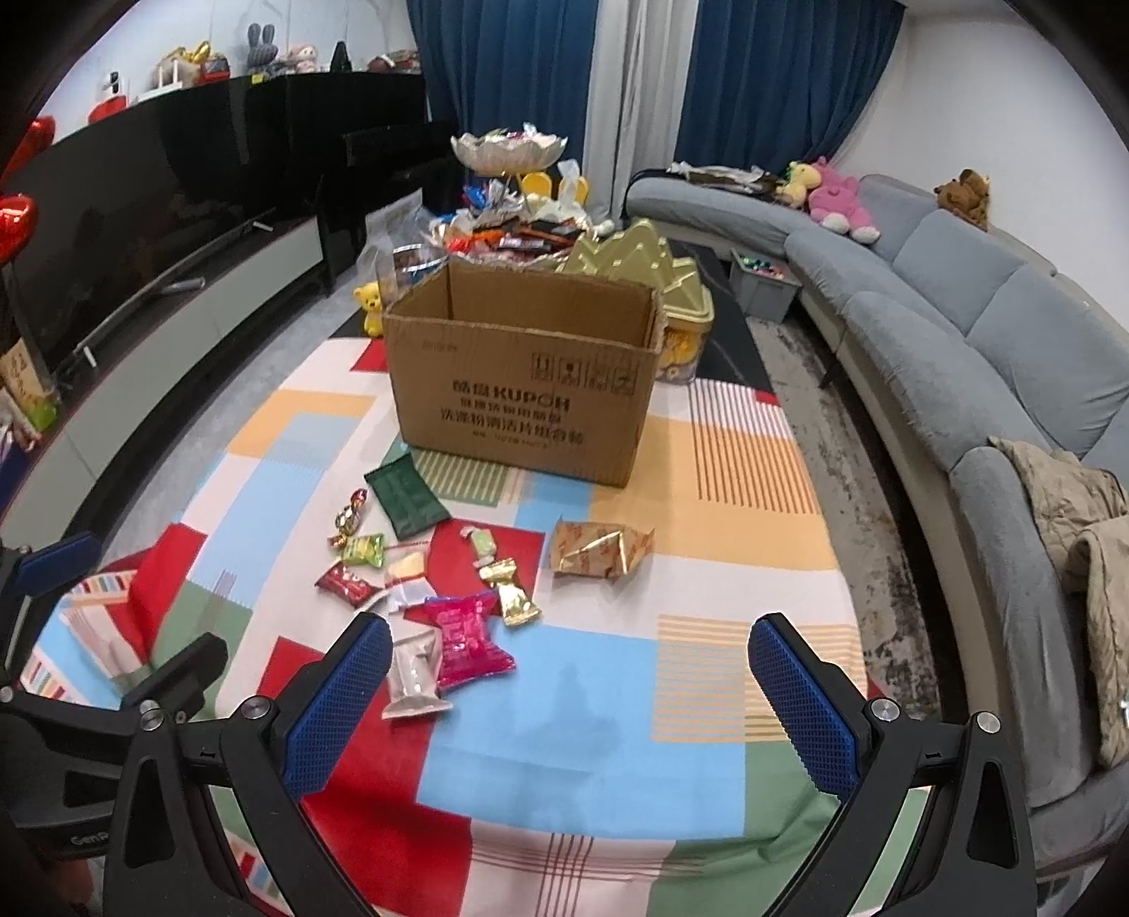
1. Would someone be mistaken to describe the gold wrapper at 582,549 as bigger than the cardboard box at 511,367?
yes
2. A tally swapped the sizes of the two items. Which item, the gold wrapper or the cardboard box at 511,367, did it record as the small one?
the cardboard box
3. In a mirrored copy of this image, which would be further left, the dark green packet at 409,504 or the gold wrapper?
the gold wrapper
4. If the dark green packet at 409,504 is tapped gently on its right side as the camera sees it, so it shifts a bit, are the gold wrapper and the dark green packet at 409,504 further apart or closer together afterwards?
further apart
